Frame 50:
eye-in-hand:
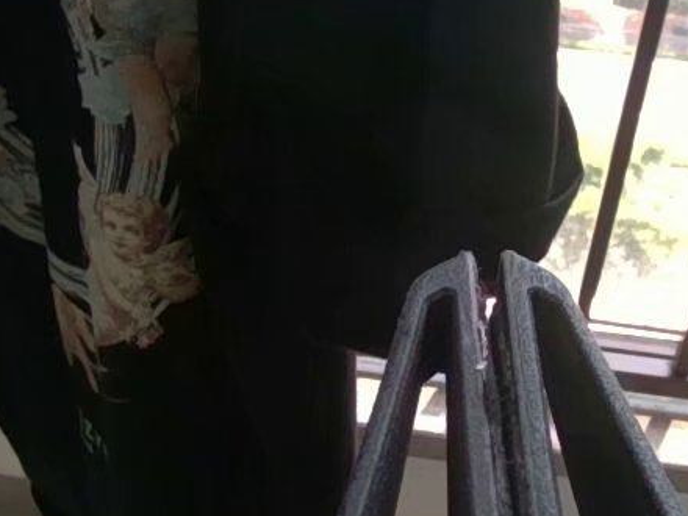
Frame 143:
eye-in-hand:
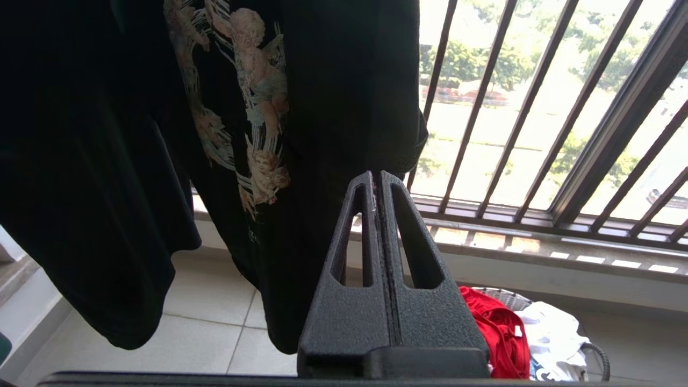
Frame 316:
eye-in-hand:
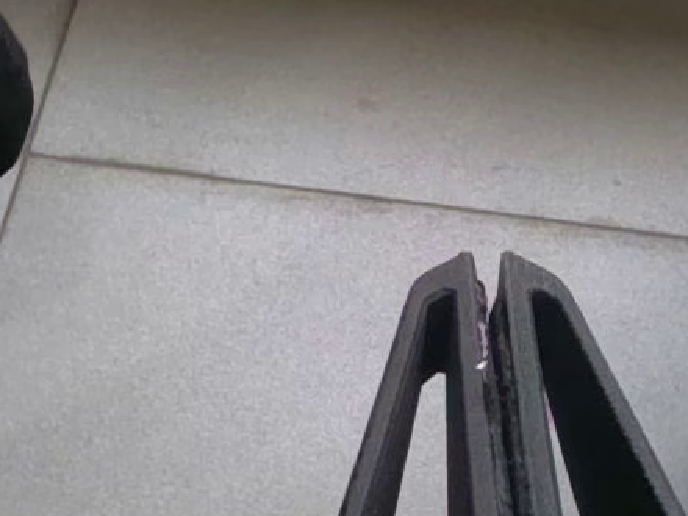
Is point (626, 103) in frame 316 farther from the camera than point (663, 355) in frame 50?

No

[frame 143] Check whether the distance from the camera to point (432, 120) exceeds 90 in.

No

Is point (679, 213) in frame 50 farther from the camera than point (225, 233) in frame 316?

Yes

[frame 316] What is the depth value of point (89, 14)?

About 33.3 in

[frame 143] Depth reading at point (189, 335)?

About 44.8 in

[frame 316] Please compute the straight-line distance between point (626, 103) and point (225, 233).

About 13.0 in

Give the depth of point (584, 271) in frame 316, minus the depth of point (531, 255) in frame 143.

-14.5 in

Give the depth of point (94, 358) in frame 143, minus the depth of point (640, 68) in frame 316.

9.7 in

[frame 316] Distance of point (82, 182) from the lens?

About 31.1 in

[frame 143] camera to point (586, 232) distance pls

About 45.1 in

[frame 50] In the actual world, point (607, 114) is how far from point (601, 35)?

About 3.3 in

